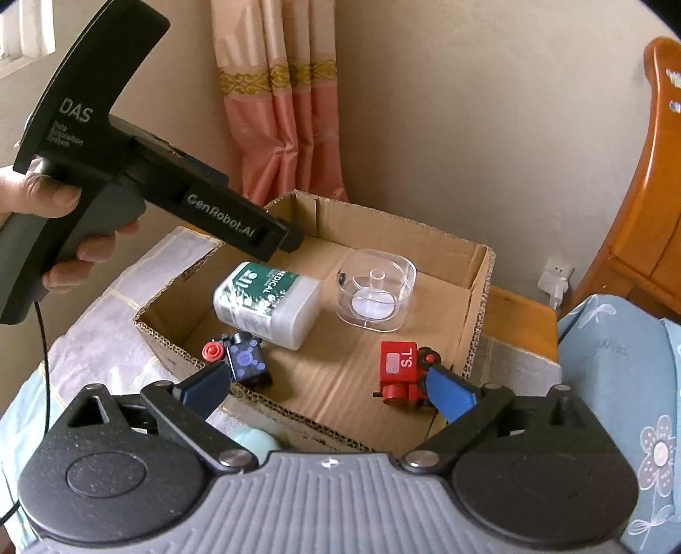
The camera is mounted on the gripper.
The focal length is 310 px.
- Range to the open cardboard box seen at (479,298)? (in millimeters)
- 272 millimeters
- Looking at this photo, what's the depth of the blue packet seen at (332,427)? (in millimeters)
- I don't see the blue packet anywhere in the frame.
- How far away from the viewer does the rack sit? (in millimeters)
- The camera can't see the rack from here.
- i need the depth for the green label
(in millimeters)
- 266 millimeters
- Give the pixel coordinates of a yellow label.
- I don't see a yellow label.
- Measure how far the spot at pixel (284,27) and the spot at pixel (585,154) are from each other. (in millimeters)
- 732 millimeters
